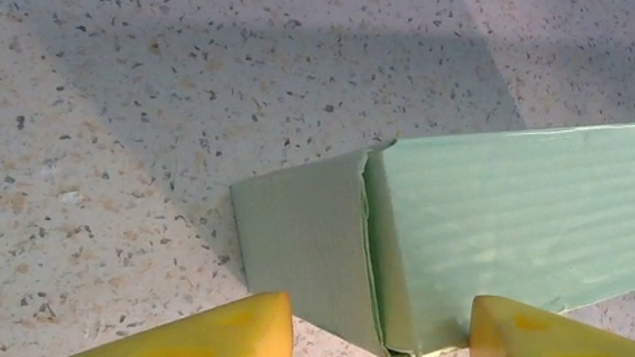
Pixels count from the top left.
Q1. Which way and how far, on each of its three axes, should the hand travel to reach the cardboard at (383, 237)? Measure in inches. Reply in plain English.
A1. You'd move 0.0 in right, 0.6 in up and 0.2 in forward.

